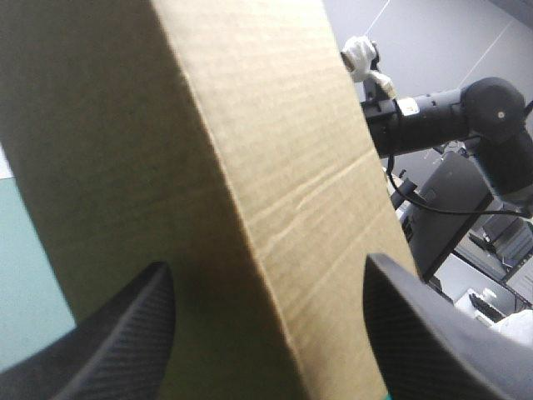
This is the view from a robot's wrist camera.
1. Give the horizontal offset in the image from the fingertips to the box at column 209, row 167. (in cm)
1.6 cm left
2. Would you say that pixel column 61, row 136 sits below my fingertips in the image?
no
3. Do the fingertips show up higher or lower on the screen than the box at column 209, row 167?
lower
